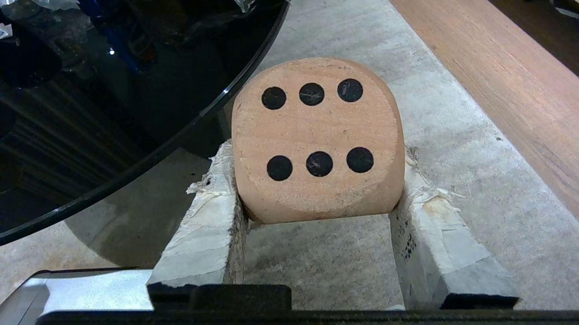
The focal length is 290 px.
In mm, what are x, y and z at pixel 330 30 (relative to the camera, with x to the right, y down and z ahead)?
(146, -468, 1016)

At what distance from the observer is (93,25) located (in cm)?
44.9

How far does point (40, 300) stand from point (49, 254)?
0.37 metres

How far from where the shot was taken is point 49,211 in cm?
30.3

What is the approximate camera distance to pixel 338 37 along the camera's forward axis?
99.8 centimetres

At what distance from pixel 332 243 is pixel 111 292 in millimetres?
441

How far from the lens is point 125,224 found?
2.468 ft

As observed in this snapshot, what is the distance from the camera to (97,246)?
28.84 inches

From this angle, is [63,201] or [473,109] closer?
[63,201]

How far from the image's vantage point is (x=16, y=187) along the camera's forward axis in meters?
0.32

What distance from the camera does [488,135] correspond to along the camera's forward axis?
0.77 meters

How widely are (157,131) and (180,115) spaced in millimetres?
33

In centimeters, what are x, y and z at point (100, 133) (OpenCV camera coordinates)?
(-22.6, -3.6, 34.6)

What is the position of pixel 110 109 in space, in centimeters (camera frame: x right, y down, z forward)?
(-22.5, -6.9, 36.3)

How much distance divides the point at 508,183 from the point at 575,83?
418 mm

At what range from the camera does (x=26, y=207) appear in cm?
30.7

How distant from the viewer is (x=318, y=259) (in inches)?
26.13

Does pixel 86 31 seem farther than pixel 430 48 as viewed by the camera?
No

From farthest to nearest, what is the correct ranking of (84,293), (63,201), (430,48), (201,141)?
(430,48) → (201,141) → (84,293) → (63,201)

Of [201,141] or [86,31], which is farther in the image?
[201,141]

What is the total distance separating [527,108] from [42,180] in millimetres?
1073

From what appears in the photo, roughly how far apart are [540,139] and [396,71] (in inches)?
16.64

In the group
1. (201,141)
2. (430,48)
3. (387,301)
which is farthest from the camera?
(430,48)
